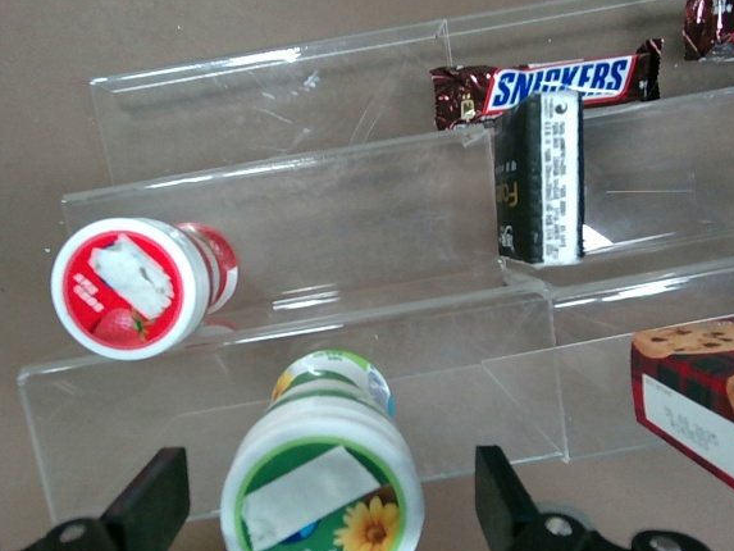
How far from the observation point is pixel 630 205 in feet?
1.072

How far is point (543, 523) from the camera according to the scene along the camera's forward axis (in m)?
0.097

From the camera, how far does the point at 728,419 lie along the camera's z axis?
0.154 meters

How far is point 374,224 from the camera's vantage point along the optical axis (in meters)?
0.272

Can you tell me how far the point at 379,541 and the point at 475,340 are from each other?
10.7cm

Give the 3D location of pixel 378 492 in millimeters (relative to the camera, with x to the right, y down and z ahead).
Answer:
(3, 57, 129)

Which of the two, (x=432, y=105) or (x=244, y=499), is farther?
(x=432, y=105)

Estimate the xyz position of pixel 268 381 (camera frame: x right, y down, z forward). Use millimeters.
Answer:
(-44, 47, 217)

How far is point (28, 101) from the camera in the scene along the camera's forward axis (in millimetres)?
341

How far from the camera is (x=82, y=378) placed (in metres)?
0.209

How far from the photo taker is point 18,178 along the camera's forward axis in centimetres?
34.5

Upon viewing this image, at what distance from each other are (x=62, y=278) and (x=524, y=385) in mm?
194

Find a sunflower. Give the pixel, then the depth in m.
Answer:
[323,504], 0.128 m

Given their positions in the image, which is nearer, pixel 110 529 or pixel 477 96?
pixel 110 529

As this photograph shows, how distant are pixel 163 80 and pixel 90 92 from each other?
5.2cm

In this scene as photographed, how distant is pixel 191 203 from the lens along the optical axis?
26.5cm

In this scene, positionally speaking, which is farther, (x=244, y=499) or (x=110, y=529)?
(x=244, y=499)
